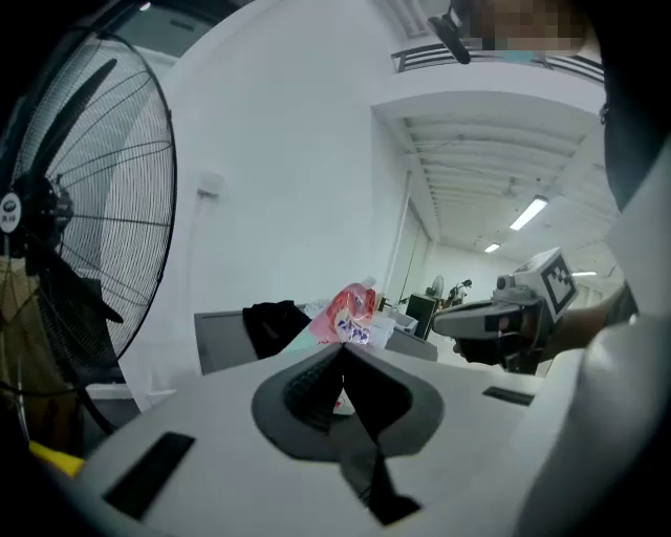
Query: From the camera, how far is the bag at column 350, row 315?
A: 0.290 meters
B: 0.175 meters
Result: A
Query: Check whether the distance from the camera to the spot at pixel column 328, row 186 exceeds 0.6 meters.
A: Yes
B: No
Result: A
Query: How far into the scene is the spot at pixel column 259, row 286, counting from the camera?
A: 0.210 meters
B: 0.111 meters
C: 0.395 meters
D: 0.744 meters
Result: D
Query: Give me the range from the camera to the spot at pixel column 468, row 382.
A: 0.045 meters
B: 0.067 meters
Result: A
